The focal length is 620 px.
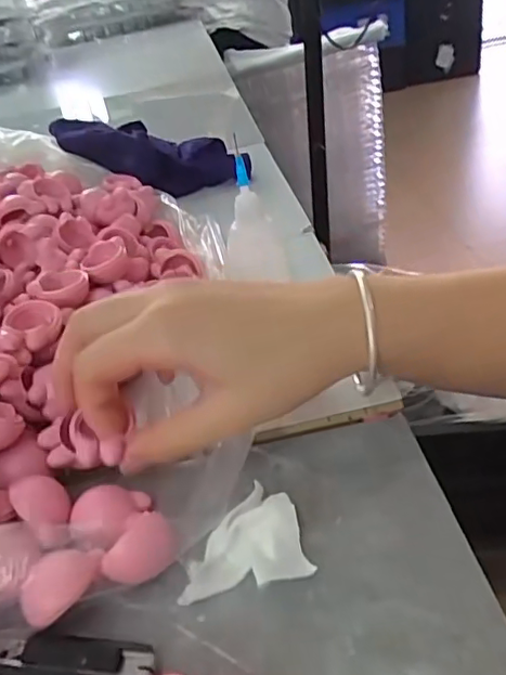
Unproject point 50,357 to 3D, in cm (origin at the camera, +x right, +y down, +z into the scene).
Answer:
(-10.4, 1.0, 31.7)

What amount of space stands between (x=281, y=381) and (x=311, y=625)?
9.0 centimetres

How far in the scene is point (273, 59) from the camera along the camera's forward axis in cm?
161.4

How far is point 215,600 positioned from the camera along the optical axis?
231 mm

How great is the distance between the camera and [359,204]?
1.81 meters

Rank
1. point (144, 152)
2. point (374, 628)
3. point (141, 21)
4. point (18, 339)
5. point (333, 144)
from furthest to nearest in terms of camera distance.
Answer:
point (333, 144) > point (141, 21) > point (144, 152) > point (18, 339) > point (374, 628)

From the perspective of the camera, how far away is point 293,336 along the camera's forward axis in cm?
25.5

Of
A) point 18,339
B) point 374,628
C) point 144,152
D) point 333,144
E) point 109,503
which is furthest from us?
point 333,144

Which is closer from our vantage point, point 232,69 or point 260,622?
point 260,622

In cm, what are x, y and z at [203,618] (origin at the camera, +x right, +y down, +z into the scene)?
(-1.8, 10.2, 22.8)

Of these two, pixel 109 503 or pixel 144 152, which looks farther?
pixel 144 152

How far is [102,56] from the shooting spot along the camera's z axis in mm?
1415

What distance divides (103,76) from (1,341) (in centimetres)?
133.8

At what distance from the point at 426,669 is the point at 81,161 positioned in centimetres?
46.9

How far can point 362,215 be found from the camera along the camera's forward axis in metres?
1.82

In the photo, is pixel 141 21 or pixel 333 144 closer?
pixel 141 21

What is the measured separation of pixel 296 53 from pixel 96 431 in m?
1.56

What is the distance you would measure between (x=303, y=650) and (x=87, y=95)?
4.245ft

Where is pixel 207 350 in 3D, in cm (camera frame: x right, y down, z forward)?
(-1.8, 0.5, 24.5)

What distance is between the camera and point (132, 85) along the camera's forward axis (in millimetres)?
1522

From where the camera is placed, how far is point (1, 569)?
0.22 metres

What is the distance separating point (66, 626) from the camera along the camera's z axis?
0.22 m

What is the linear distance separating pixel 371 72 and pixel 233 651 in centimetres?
166.8
